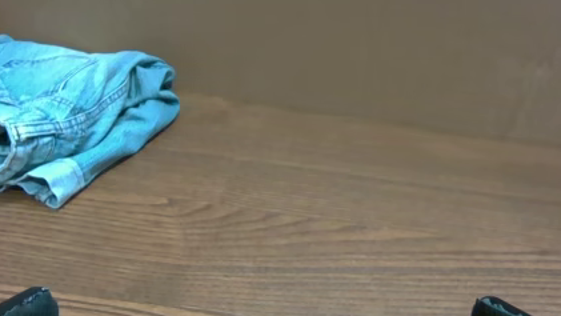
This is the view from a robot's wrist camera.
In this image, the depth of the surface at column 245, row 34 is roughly 565 mm.
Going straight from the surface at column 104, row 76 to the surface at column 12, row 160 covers 156 mm.
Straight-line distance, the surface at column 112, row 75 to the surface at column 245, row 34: 181 mm.
